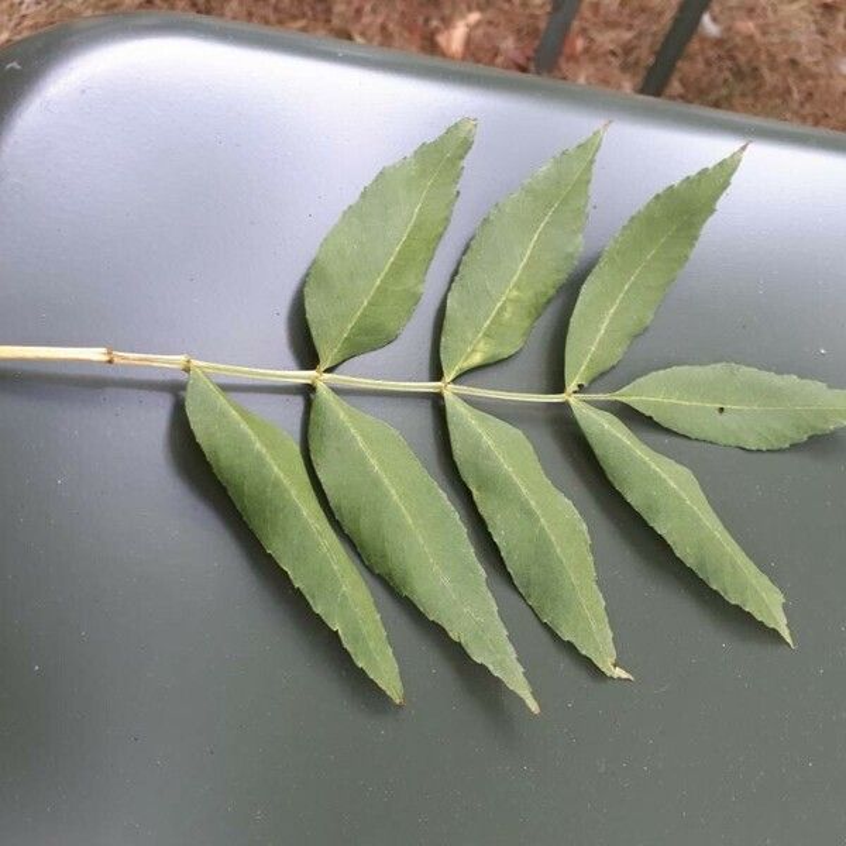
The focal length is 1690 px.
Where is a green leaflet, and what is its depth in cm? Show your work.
Position in the image: (291, 523)
Edge pixels: (192, 371), (401, 701)
Size in the image = sqrt((401 - 192)**2 + (701 - 371)**2) = 391 px
Physical size ~ 7.4 cm
Depth = focal length * physical size / size in the image = 1690 * 7.4 / 391 = 32.0 cm
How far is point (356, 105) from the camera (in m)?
0.354
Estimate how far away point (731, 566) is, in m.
0.342
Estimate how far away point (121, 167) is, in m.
0.339
